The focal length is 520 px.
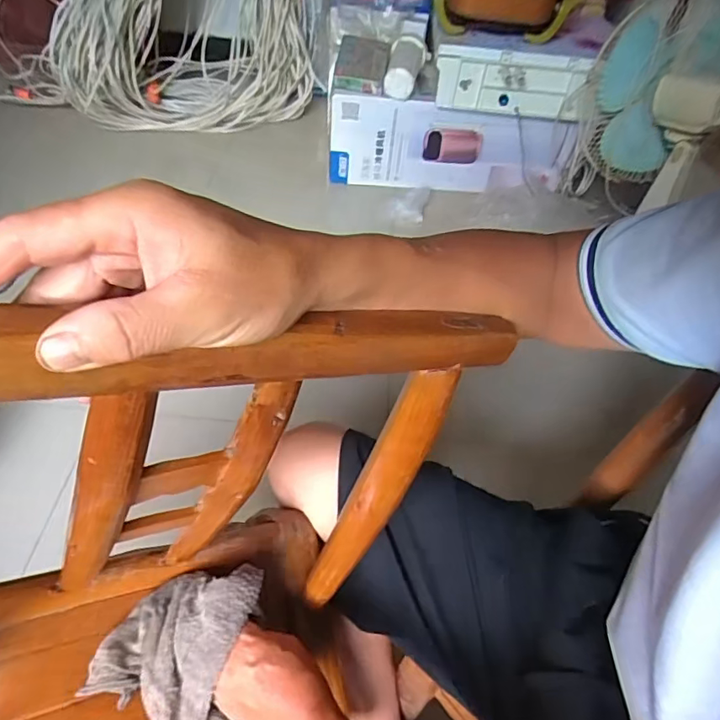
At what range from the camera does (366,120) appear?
1.601 m

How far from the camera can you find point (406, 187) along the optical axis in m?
1.773

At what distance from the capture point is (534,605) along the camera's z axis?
0.437 metres

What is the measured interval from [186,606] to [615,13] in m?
2.252

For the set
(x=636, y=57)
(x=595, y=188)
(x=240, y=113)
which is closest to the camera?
(x=636, y=57)

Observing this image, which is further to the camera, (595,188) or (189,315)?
(595,188)

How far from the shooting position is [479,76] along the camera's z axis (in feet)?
4.856

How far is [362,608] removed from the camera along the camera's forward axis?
0.548 m

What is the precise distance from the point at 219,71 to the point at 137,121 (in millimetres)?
395

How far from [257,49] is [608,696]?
204.5 cm

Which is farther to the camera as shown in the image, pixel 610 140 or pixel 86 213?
pixel 610 140

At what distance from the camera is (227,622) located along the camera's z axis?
446 mm

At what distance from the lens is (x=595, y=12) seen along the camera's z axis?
5.842 feet

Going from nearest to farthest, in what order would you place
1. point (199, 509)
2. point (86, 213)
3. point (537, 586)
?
point (86, 213), point (199, 509), point (537, 586)

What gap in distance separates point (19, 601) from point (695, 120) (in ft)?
5.008

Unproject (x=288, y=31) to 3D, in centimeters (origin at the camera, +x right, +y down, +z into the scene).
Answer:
(-23.8, -109.9, 174.1)

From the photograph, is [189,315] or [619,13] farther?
[619,13]

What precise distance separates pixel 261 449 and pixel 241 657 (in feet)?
0.753

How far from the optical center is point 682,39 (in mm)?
1262

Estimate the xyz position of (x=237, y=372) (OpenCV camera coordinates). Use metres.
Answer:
(-0.058, 0.006, 0.249)

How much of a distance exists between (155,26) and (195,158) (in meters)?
0.452

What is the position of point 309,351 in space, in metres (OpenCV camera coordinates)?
(-0.025, -0.004, 0.263)

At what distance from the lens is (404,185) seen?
177.2cm
